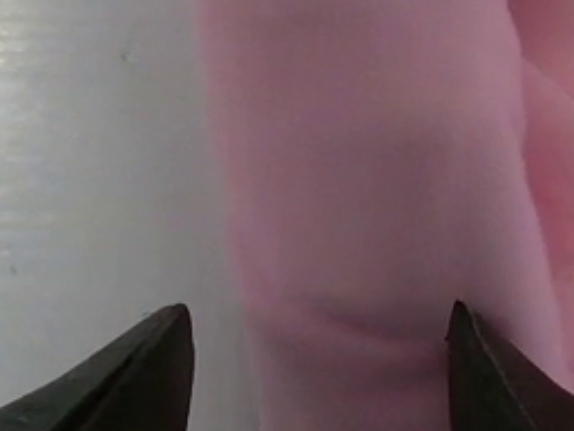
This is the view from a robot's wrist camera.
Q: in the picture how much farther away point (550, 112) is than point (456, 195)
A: My estimate is 2.5 centimetres.
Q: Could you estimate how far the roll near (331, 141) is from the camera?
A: Roughly 14.8 centimetres.
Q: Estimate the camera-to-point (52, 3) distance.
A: About 17.5 centimetres.
